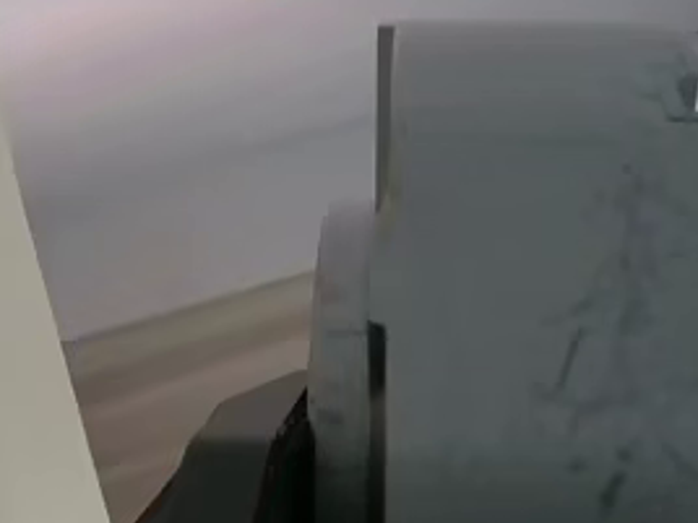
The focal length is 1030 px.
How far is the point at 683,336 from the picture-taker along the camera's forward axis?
0.080m

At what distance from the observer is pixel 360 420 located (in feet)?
0.273

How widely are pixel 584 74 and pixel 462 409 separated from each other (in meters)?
0.036

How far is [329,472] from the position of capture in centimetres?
8.3

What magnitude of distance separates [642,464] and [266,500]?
28mm

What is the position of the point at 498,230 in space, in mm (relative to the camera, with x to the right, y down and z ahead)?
(13, -3, 86)

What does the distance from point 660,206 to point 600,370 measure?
1.7 cm

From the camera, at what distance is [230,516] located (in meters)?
0.072

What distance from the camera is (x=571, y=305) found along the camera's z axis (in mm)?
82

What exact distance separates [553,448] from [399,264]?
0.020m

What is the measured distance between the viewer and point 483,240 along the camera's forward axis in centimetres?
8.6

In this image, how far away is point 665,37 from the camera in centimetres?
9.8

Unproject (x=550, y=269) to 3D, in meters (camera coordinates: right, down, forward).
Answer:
(0.017, 0.001, 0.084)

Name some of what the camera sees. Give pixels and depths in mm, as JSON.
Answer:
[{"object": "housing", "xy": [548, 454], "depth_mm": 76}]

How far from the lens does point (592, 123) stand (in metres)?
0.092
